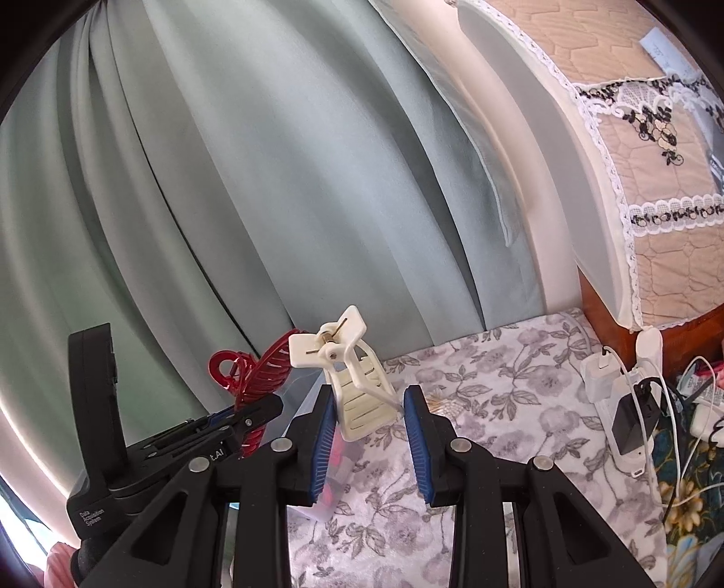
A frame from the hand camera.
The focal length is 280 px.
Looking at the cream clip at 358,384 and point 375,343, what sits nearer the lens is the cream clip at 358,384.
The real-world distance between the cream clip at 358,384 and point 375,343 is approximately 0.482 m.
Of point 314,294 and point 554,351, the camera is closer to point 554,351.
